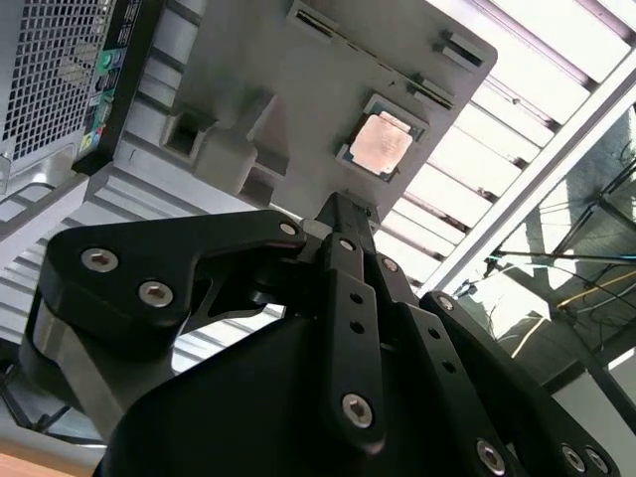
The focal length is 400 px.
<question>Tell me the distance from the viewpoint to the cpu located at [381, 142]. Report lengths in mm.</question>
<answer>331 mm</answer>
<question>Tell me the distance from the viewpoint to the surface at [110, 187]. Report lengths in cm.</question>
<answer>38.2 cm</answer>
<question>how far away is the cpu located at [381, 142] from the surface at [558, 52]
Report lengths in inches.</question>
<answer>6.2 in</answer>
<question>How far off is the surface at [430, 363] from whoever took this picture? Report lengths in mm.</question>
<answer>84 mm</answer>
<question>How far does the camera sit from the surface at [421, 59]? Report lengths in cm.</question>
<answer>31.1 cm</answer>
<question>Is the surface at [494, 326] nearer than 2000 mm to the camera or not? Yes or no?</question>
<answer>Yes</answer>
